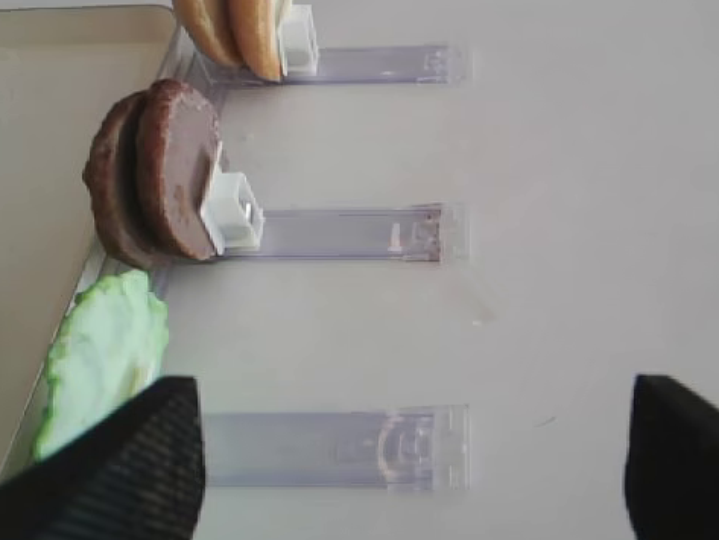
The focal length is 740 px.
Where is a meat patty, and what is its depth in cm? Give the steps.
Pixel: (180, 123)
Opposite edges: (174, 253), (180, 82)
Apparent size = sqrt((180 - 174)^2 + (253 - 82)^2) = 171 px
Real size: about 8.3 cm
Depth = focal length * real size / apparent size = 740 * 8.3 / 171 = 35.9 cm
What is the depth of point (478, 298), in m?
0.384
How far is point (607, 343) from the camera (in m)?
0.364
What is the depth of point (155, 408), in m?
0.103
